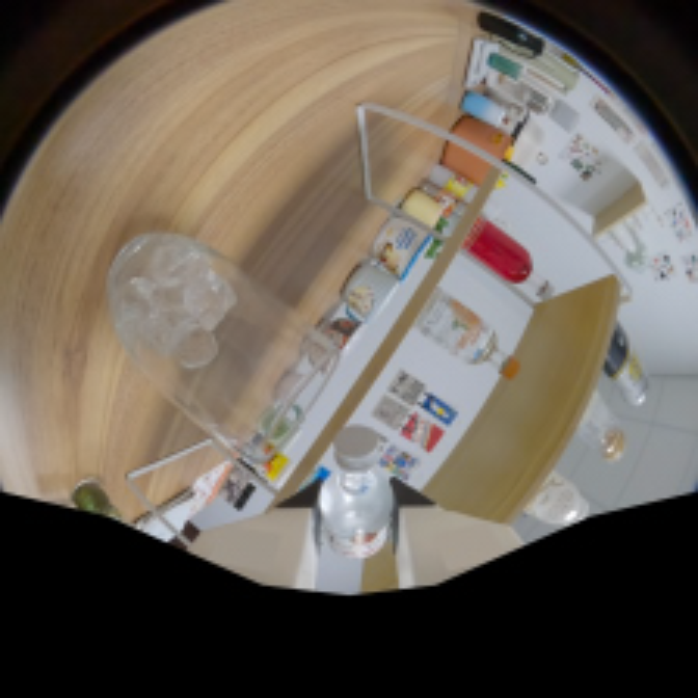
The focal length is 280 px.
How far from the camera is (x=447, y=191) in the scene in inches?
22.99

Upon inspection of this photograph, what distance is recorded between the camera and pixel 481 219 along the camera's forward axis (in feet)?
0.634

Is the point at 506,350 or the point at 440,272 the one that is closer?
the point at 440,272

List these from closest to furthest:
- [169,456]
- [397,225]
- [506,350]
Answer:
1. [169,456]
2. [397,225]
3. [506,350]

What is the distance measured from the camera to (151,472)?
0.254 metres

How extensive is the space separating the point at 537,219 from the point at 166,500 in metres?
1.597

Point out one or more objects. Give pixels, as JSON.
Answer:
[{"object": "clear glass", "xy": [179, 303]}, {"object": "small clear bottle", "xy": [356, 506]}]

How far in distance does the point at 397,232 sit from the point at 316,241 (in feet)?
0.934

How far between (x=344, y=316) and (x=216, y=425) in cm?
54.3

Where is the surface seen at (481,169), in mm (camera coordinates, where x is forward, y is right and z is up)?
(526, 345, 474)

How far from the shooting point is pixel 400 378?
6.499 feet

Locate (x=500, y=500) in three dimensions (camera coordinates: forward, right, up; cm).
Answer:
(18.9, 13.5, -13.4)

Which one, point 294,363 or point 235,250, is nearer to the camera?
point 294,363

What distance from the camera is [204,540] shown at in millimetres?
62

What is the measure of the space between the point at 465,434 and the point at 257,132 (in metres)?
0.411

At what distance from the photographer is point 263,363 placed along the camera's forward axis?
0.285 ft

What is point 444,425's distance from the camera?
193.8 cm

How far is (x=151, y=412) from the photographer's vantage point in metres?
0.214
